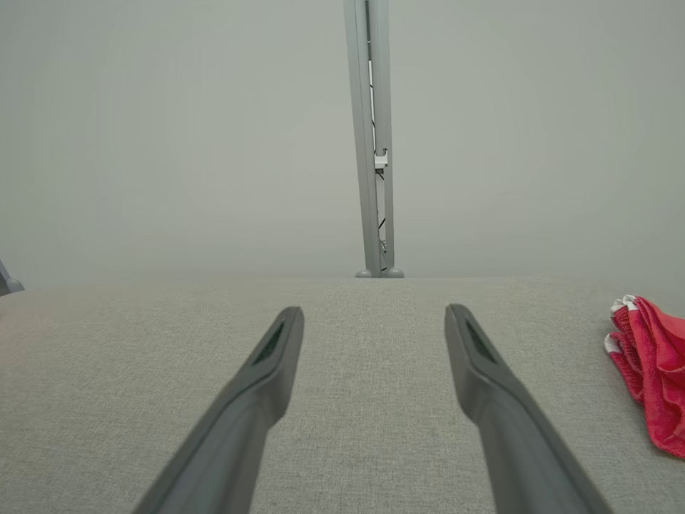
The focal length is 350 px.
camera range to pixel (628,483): 19.8 cm
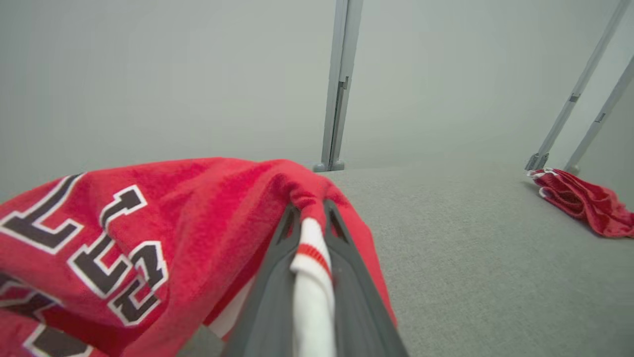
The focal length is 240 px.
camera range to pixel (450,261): 29.7 cm
